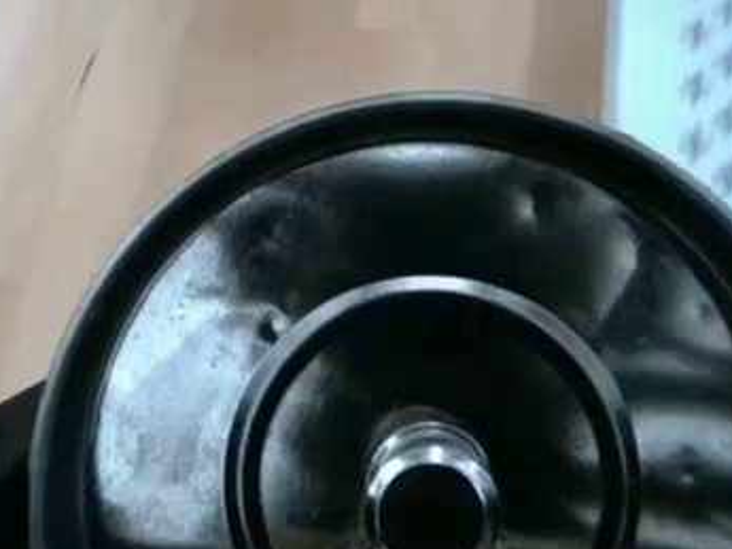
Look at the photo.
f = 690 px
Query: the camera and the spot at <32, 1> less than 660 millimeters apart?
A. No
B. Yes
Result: B
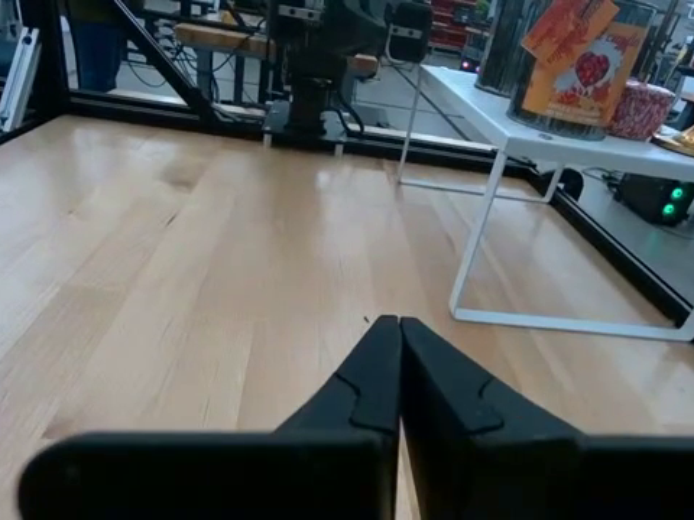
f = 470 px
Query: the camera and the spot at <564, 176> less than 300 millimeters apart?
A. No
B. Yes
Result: A
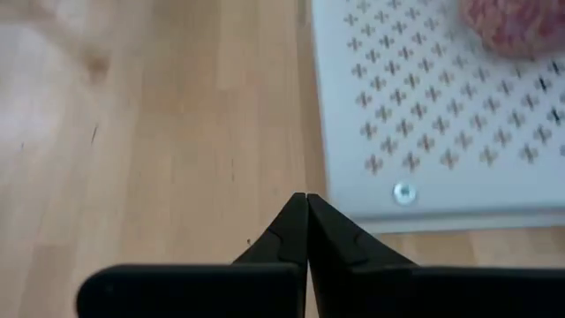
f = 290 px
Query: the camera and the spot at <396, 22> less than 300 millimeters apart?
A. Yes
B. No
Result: A
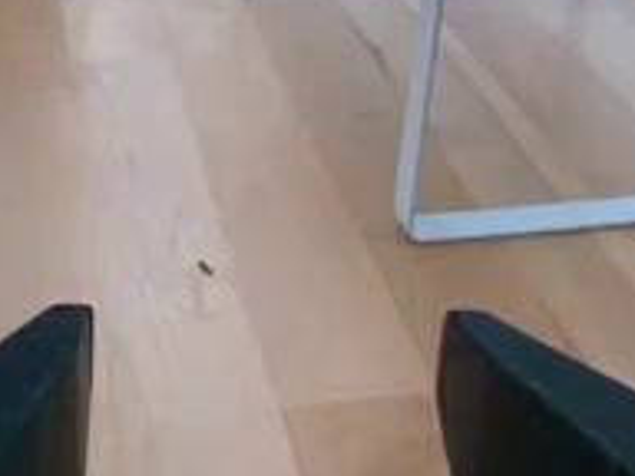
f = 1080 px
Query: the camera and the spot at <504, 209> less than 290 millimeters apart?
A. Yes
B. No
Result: B
